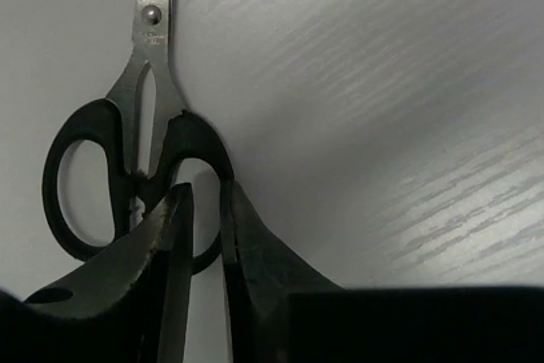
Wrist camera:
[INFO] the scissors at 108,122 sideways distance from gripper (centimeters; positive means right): -2.8
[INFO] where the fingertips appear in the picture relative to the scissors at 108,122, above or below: below
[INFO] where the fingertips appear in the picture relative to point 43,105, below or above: below
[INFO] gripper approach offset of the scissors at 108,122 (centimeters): 1.7
